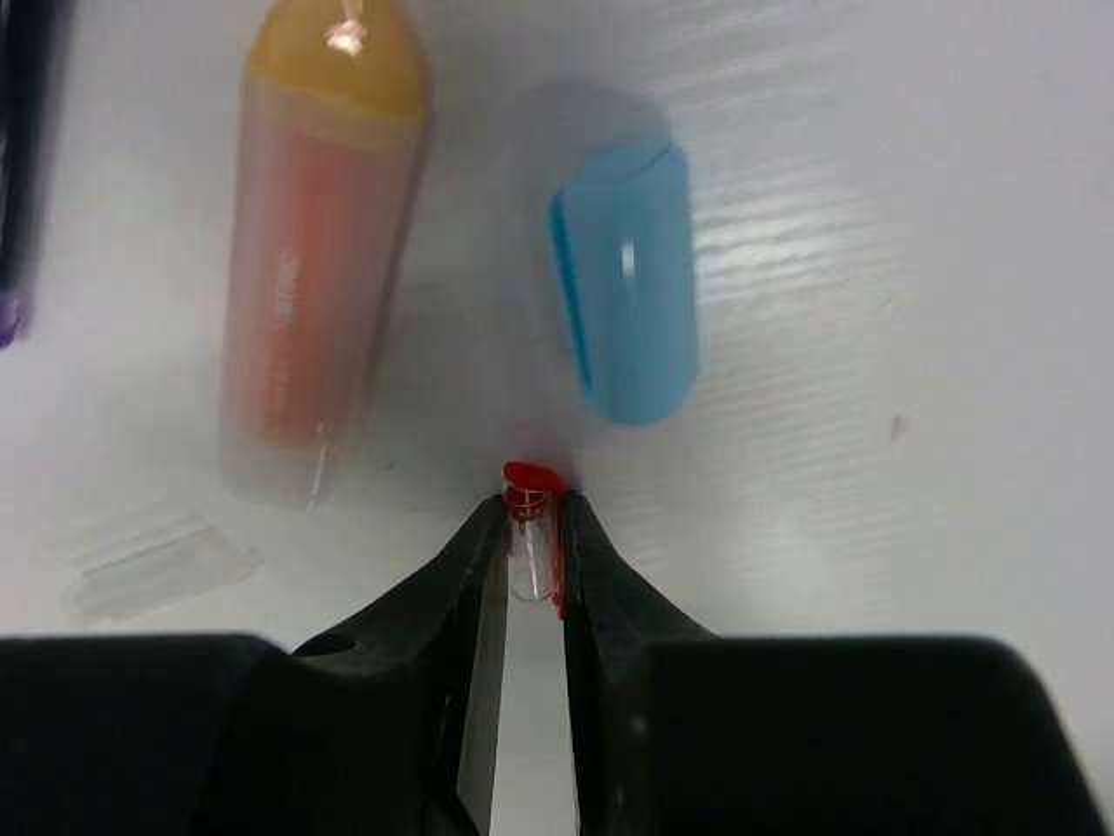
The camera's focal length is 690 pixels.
* **the blue cap at <620, 218> estimated length (m):** 0.041
* **the blue cap at <620, 218> depth value (m):** 0.094
* **estimated width of the blue cap at <620, 218> (m):** 0.020
